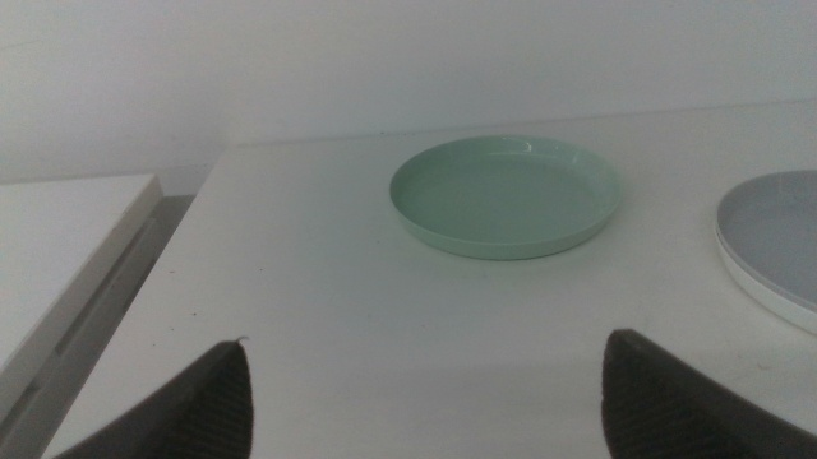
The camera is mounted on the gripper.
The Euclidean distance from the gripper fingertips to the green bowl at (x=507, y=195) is 15 in.
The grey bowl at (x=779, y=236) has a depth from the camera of 16 in.
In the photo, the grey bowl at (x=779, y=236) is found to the right of the gripper.
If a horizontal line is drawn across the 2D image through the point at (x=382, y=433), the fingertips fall above it.
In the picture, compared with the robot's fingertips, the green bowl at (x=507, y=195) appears higher.
